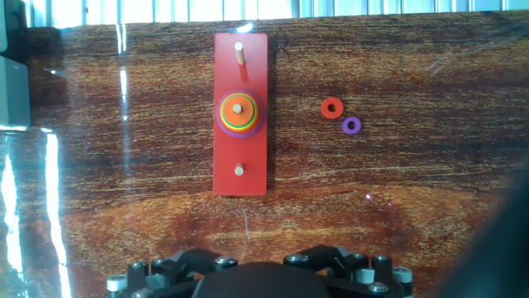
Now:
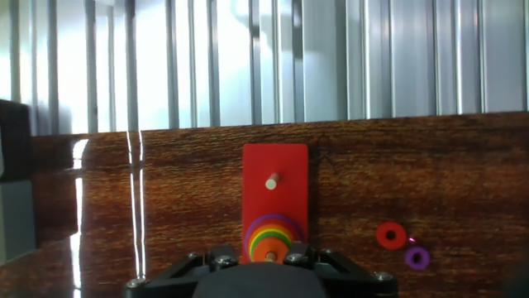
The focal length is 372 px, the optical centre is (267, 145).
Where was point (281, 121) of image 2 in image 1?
[246, 18]
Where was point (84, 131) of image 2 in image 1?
[77, 23]
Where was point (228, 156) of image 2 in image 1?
[202, 47]
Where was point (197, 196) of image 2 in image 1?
[175, 80]
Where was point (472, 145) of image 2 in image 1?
[394, 38]
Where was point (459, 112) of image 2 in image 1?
[385, 12]
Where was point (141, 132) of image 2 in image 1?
[127, 24]
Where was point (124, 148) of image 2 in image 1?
[112, 38]
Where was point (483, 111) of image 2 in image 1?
[403, 12]
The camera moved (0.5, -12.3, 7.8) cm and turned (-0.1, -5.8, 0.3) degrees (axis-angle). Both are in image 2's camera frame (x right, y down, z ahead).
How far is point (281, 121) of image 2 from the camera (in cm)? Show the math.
Same point in image 1: (246, 18)
Lens distortion: small
Without the rotation = (246, 18) rotated by (0.1, 5.8, -0.3) degrees = (283, 17)
Disparity in y = 17 − 121 = -104 px
Pixels from centre = 17 − 145 = -128 px
Depth = (focal length × move down − pixels from centre × move ahead) / disparity = (372 × (-12.3) − (-128) × 7.8) / (-104) = (-4575.6 − (-998.4)) / (-104) = -3577.2 / (-104) = 34.4 cm
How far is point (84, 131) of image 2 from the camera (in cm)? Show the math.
Same point in image 1: (77, 23)
Lens distortion: small
Without the rotation = (77, 23) rotated by (0.1, 5.8, -0.3) degrees = (122, 29)
Disparity in y = 29 − 131 = -102 px
Pixels from centre = 29 − 145 = -116 px
Depth = (focal length × move down − pixels from centre × move ahead) / disparity = (372 × (-12.3) − (-116) × 7.8) / (-102) = (-4575.6 − (-904.8)) / (-102) = -3670.8 / (-102) = 36.0 cm
